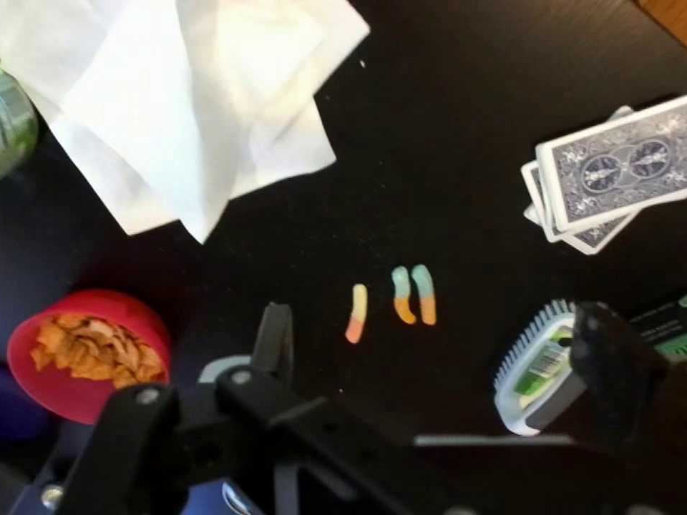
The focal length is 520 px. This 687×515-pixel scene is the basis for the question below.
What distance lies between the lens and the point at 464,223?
37.5 cm

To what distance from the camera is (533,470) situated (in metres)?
0.089

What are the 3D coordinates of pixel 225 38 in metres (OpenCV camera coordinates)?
(-0.071, -0.131, 0.315)

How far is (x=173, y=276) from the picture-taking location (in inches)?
16.00

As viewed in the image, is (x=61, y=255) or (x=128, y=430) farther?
(x=61, y=255)

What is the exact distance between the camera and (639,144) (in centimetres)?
32.9

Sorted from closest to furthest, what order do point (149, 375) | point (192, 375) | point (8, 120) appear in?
point (8, 120), point (149, 375), point (192, 375)

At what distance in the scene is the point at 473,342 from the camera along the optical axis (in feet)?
1.423

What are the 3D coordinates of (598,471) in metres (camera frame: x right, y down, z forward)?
(0.043, 0.036, 0.089)

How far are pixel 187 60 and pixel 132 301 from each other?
7.32 inches

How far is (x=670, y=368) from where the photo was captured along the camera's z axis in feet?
0.393

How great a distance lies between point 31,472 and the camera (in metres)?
0.479

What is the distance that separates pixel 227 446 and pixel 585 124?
0.312 m

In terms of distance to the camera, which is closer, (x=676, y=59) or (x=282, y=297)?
(x=676, y=59)

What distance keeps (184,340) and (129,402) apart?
352 mm

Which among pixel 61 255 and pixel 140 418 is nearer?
pixel 140 418

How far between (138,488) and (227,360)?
0.377m

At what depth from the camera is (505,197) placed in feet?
1.192

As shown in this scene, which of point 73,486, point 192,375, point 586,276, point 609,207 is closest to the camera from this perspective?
point 73,486

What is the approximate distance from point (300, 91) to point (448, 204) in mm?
126

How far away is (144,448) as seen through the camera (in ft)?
0.298

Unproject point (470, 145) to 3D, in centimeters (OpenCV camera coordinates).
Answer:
(8.3, -7.3, 34.5)

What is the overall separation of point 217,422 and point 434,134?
0.273m
